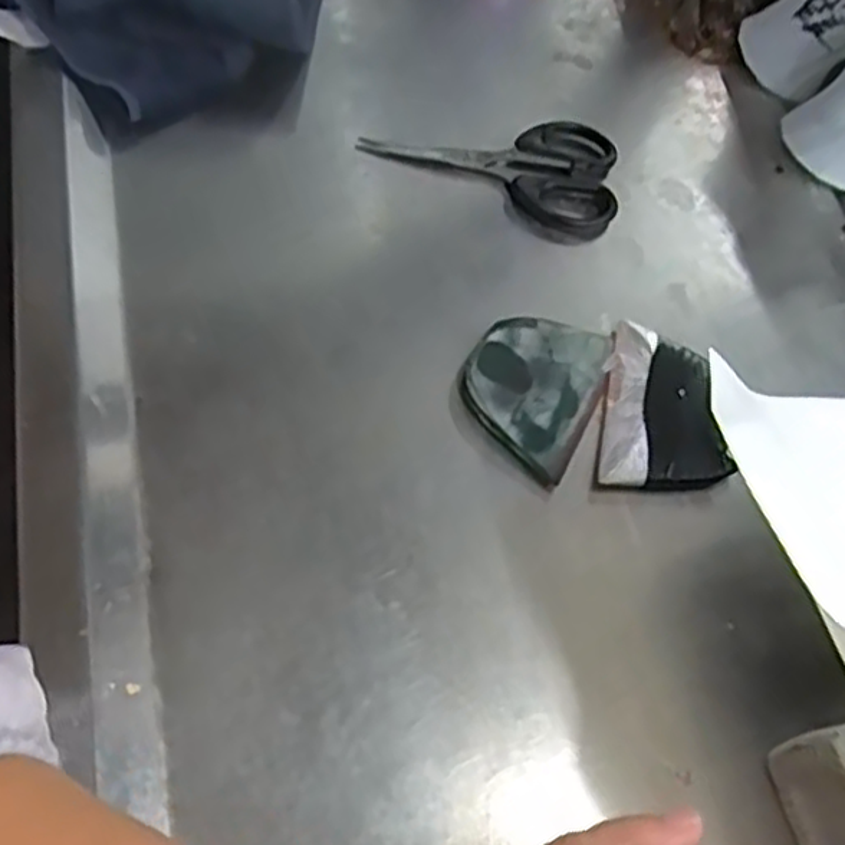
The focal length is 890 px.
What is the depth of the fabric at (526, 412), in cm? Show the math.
Edges: (608, 335), (540, 482)
Real span ≈ 7.2 cm
Span in the image = sqrt((608 - 540)^2 + (482 - 335)^2) = 162 px
Depth = focal length * real span / span in the image = 890 * 7.2 / 162 = 39.6 cm
